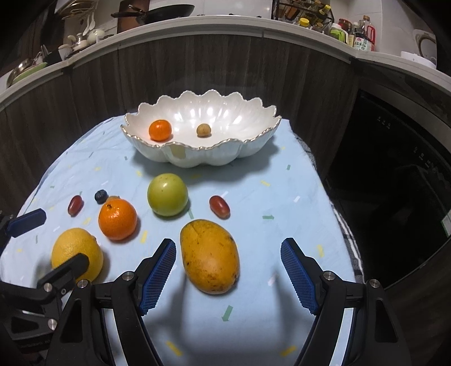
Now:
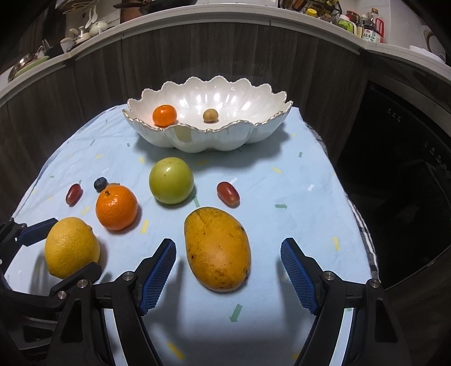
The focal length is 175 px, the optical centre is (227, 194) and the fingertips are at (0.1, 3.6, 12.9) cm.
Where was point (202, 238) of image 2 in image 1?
[196, 247]
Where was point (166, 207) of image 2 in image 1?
[163, 219]
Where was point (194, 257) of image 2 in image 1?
[189, 264]
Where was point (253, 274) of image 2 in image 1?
[242, 278]
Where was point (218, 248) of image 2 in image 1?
[210, 255]
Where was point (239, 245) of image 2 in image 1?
[228, 252]
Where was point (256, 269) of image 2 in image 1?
[244, 273]
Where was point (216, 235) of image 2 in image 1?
[208, 244]
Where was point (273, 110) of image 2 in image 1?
[263, 124]
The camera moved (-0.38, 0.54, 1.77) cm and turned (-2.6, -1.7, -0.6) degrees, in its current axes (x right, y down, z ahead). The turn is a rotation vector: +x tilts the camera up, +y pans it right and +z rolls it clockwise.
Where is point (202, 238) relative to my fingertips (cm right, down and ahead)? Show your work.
Match in image 1: (196, 247)
Lens distortion: small
With the camera's turn undone = (196, 247) rotated by (2.6, 1.7, 0.6) degrees = (201, 238)
Disparity in x = 201 - 202 = -1 px, too small to triangulate
Depth by eye ≈ 12.0 cm
Right of the camera = (x - centre x) * depth / focal length = (202 - 227) * 12.0 / 175 = -1.7 cm
Down from the camera = (y - centre y) * depth / focal length = (238 - 194) * 12.0 / 175 = 3.0 cm
From the fingertips = (right, down, depth) - fingertips = (-1.7, 3.0, 12.0) - (0.1, 3.6, 12.9) = (-1.8, -0.6, -0.9) cm
If I closed now, would that point be between the fingertips? yes
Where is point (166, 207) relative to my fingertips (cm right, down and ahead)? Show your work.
Match in image 1: (163, 219)
Lens distortion: small
With the camera's turn undone = (163, 219) rotated by (2.6, 1.7, 0.6) degrees = (169, 210)
Disparity in x = 169 - 166 = 3 px, too small to triangulate
Depth by eye ≈ 17.7 cm
Right of the camera ≈ -6.5 cm
Down from the camera ≈ 1.4 cm
From the fingertips = (right, down, depth) - fingertips = (-6.5, 1.4, 17.7) - (0.1, 3.6, 12.9) = (-6.6, -2.2, 4.8) cm
If I closed now, would that point be between the fingertips? no
